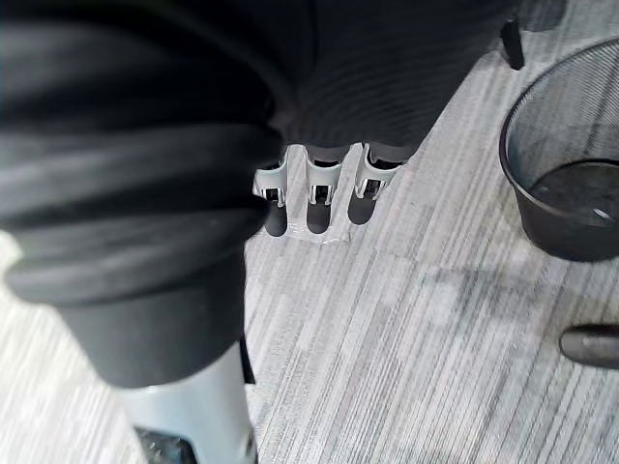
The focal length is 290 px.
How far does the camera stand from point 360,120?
0.070 m

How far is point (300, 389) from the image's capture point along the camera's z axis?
682mm

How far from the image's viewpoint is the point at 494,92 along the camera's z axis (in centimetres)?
56.7

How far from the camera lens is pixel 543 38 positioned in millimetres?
539

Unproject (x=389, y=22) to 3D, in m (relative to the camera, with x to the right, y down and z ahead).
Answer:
(0.014, -0.035, 0.046)

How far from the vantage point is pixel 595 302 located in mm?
429

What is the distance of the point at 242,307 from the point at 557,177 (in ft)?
2.047

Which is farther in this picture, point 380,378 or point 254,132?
point 380,378

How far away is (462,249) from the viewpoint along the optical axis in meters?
0.541

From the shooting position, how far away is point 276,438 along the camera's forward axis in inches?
27.29

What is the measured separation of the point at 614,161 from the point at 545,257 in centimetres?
18.4

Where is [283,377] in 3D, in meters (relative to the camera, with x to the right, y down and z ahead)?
(-0.043, 0.325, 0.715)

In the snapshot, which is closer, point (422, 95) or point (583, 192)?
point (422, 95)

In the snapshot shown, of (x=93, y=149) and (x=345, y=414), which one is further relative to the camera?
(x=345, y=414)

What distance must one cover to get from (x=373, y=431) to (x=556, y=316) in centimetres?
37.8

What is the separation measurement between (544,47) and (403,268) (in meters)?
0.489

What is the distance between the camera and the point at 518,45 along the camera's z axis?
54.2cm
